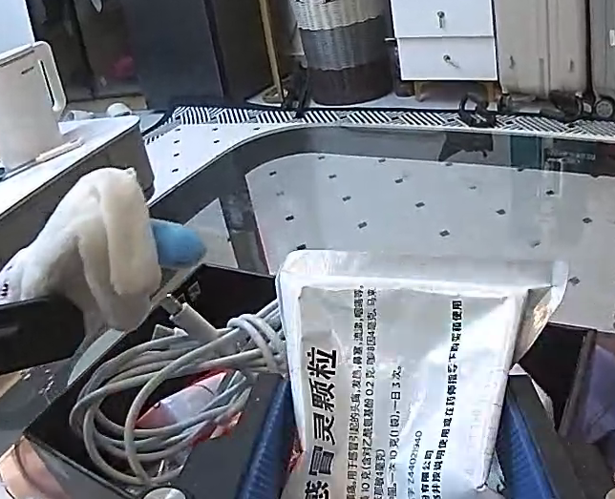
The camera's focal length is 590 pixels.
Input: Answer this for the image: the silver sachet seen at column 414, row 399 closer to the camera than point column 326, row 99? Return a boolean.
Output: True
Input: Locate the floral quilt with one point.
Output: This photo doesn't show any floral quilt.
